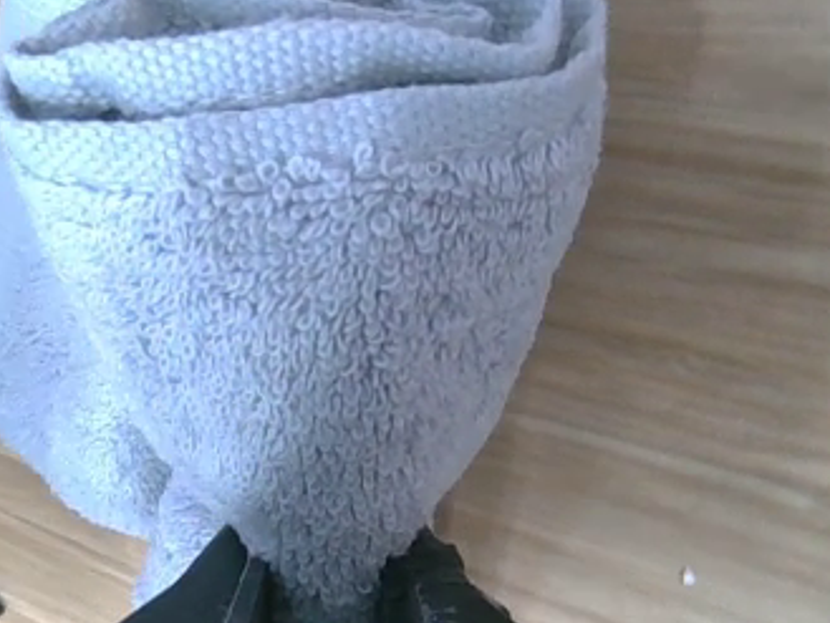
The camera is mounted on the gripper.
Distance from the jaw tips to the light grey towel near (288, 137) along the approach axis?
0.006 m.
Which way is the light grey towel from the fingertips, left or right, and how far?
0.003 m to the left.
